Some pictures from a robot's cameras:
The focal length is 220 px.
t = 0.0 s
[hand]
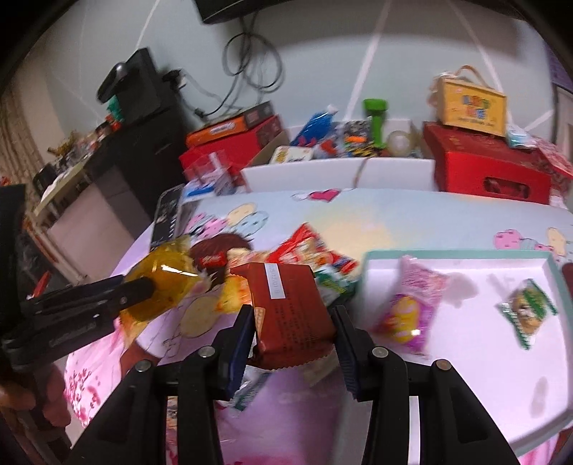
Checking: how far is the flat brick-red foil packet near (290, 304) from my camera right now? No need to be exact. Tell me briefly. I'd estimate 12 cm.
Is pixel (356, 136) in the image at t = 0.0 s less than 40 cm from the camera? No
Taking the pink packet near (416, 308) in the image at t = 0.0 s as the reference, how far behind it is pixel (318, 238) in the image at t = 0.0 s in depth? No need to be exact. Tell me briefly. About 10 cm further away.
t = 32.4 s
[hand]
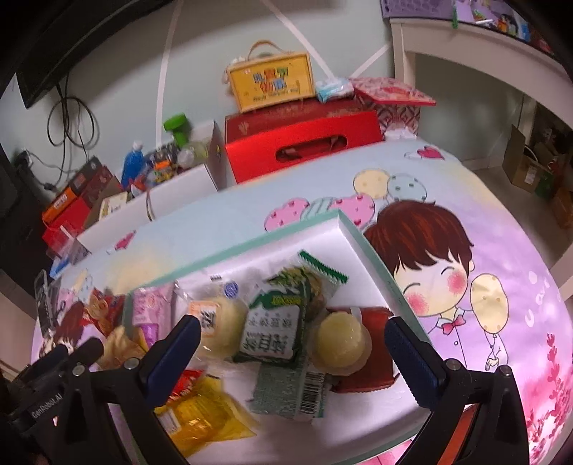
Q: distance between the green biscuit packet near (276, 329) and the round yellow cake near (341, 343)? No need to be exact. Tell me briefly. That's roughly 5 cm.
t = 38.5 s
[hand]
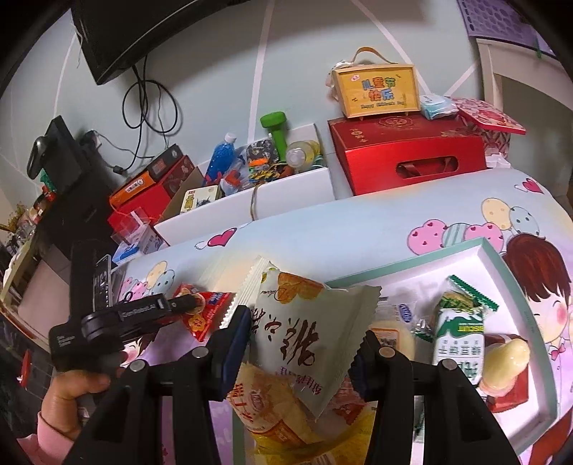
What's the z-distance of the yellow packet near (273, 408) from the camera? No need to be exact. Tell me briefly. About 13 cm.
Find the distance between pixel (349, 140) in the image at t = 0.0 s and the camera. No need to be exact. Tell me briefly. Its depth is about 53 cm.
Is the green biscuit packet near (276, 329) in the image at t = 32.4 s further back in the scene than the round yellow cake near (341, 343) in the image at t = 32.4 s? Yes
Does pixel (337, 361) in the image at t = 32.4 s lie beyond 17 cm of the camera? No
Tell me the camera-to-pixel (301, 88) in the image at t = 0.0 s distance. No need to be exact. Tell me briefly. I'd say 55 cm.
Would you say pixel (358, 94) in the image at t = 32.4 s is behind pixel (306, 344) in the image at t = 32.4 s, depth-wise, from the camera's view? Yes
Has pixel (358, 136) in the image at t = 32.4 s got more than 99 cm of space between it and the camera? No
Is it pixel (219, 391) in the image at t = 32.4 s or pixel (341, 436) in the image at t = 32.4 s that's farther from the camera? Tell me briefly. The more distant is pixel (219, 391) in the image at t = 32.4 s.
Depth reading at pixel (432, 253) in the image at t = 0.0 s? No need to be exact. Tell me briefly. I'd say 21 cm.
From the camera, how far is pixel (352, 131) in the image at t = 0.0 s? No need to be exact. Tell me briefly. 52 cm from the camera.
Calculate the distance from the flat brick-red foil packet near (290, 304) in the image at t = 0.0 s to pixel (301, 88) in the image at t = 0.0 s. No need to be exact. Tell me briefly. Close to 69 cm.
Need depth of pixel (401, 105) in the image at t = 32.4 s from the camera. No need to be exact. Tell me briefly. 42 cm.
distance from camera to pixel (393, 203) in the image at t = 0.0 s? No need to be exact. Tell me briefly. Around 32 cm.
